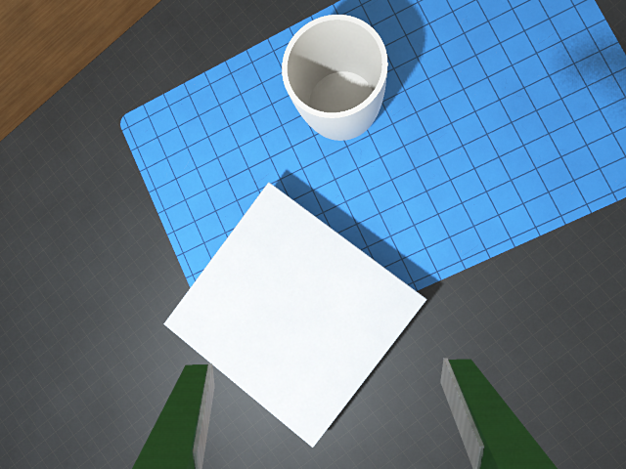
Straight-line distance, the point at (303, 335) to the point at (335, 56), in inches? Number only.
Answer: 10.5
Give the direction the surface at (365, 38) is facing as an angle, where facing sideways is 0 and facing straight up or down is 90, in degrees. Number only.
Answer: 1
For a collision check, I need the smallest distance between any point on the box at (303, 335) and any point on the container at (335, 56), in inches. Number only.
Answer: 2.6
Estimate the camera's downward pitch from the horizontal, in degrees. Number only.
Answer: 83
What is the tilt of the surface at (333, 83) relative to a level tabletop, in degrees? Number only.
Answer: 0
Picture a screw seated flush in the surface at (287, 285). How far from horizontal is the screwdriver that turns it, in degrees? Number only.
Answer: 90
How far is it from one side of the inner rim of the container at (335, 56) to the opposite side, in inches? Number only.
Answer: 3.1
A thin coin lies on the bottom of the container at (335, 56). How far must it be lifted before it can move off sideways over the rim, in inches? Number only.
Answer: 4.2
